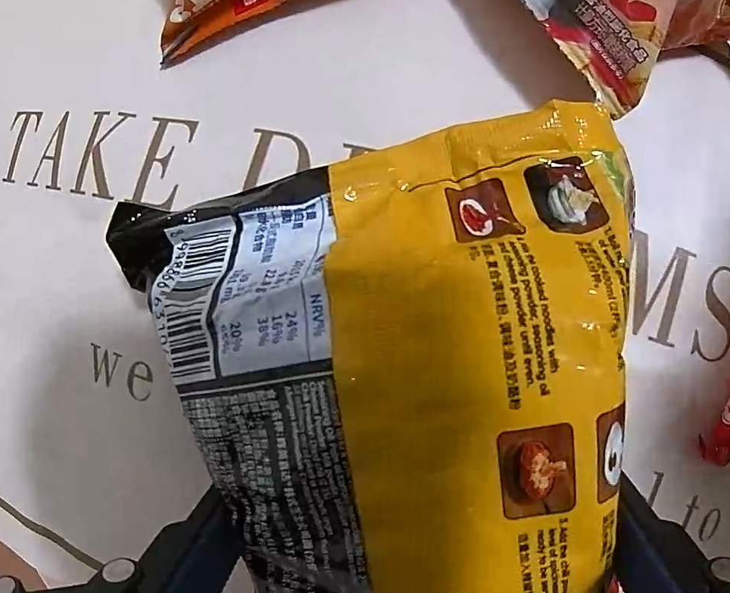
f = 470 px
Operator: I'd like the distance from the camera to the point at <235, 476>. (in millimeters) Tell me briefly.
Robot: From where the picture was taken, the point at <235, 476> is about 84 millimeters away.
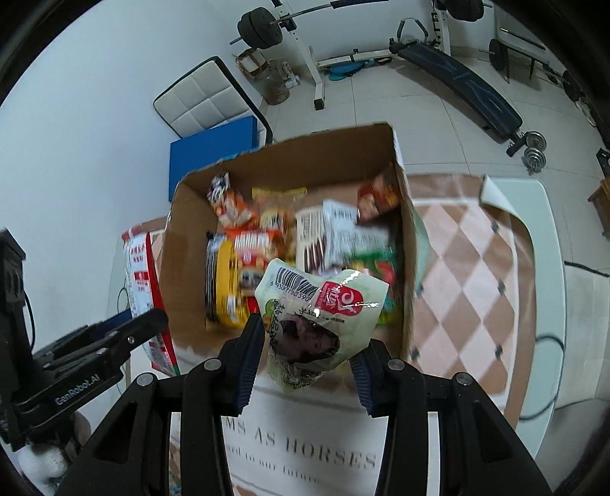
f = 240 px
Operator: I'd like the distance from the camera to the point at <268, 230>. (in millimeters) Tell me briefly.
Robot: From where the picture was taken, the point at <268, 230> is about 278 millimeters away.
